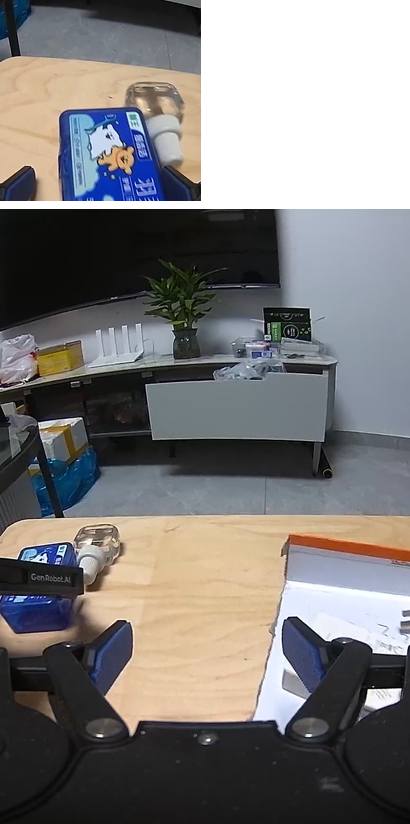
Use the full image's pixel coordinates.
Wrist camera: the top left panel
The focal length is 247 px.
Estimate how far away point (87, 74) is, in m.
0.244
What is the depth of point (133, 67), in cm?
25.9
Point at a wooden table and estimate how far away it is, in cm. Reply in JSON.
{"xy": [20, 100], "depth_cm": 21.3}
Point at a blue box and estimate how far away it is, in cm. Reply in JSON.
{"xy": [114, 172], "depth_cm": 13.4}
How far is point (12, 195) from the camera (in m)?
0.106
